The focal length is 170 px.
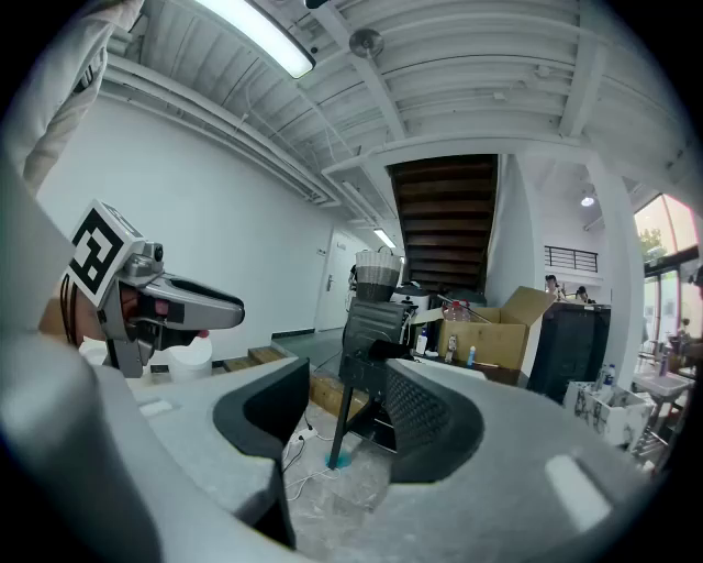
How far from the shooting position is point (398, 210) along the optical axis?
2.181m

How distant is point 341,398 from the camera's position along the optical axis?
130.2 cm

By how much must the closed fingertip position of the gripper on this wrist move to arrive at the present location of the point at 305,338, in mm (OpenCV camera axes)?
(-686, 949, 2545)

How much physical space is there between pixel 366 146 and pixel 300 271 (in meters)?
1.981

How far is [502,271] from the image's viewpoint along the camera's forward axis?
1510 millimetres

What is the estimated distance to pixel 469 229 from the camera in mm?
1865

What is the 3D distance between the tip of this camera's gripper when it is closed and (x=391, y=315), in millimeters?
1305

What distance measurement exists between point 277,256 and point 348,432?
212.6 centimetres

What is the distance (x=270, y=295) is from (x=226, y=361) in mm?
1030

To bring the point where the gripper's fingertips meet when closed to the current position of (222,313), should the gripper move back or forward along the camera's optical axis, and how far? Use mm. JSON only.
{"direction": "forward", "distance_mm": 36}

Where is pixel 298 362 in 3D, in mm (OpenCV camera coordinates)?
(-28, 48, 87)

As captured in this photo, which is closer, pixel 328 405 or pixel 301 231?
pixel 328 405

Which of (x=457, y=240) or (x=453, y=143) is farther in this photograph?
(x=457, y=240)

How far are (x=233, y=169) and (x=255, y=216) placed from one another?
0.622 metres

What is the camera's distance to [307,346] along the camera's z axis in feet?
7.525

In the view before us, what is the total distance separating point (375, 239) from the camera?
4.510 metres

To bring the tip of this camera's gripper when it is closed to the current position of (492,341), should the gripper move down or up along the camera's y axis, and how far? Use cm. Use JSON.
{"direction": "down", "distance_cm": 33.5}

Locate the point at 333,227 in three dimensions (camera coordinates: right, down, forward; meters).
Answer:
(-0.267, -0.981, 3.099)

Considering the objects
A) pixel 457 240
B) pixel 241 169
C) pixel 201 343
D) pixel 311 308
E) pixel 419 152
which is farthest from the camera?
pixel 311 308

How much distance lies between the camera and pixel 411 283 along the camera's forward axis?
7.032 feet

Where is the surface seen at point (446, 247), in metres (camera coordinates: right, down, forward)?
(1.537, -0.470, 2.335)

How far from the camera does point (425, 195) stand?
6.118ft

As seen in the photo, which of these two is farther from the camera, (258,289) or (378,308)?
(258,289)

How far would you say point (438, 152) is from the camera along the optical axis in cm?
128.9

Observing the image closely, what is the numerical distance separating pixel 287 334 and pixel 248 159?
2519mm

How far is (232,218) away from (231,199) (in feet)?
0.718

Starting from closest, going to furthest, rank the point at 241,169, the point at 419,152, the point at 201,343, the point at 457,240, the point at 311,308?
the point at 201,343 < the point at 419,152 < the point at 241,169 < the point at 457,240 < the point at 311,308
